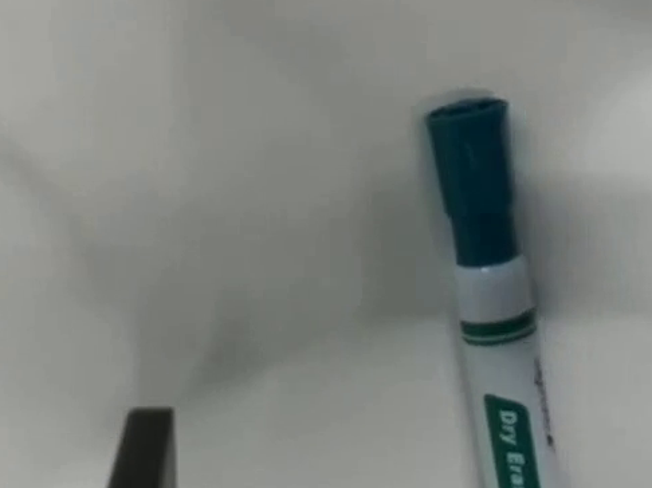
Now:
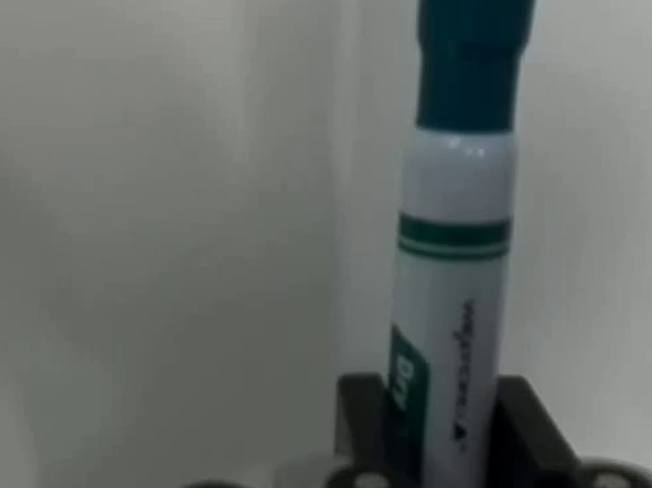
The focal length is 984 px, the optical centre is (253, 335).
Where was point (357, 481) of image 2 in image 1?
on the gripper
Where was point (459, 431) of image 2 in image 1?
moved
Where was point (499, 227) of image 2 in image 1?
moved
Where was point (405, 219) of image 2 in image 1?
moved
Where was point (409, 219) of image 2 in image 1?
moved
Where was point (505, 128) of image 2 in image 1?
moved
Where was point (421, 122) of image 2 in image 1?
moved
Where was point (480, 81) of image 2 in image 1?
moved
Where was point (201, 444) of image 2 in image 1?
out of view
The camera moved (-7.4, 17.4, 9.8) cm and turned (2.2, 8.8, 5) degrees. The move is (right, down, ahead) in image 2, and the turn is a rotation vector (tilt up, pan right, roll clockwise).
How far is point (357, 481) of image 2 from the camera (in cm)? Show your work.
Match in image 1: it moves with the camera, so can't triangulate
Depth ≈ 12.7 cm
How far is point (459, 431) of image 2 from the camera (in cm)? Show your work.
Match in image 1: it moved, so can't triangulate
Depth ≈ 15.3 cm
